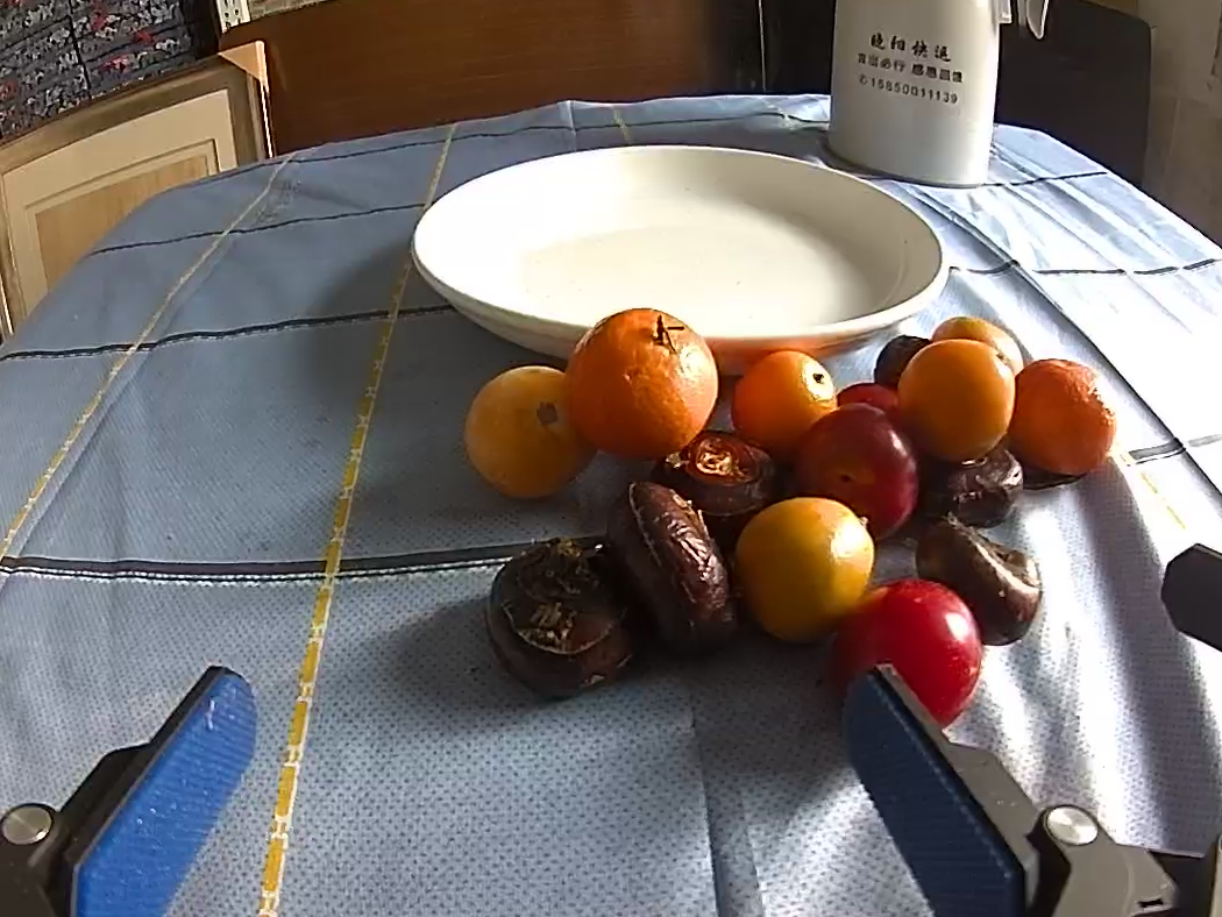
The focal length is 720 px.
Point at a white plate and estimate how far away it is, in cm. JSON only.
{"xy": [774, 253], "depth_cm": 35.0}
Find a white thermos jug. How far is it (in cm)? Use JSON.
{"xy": [922, 11], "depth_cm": 38.3}
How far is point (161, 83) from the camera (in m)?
0.995
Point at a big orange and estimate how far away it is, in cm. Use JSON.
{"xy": [645, 378], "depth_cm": 19.5}
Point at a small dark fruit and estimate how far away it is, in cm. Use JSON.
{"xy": [560, 631], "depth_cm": 16.8}
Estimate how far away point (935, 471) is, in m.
0.197
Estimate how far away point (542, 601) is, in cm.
17.3
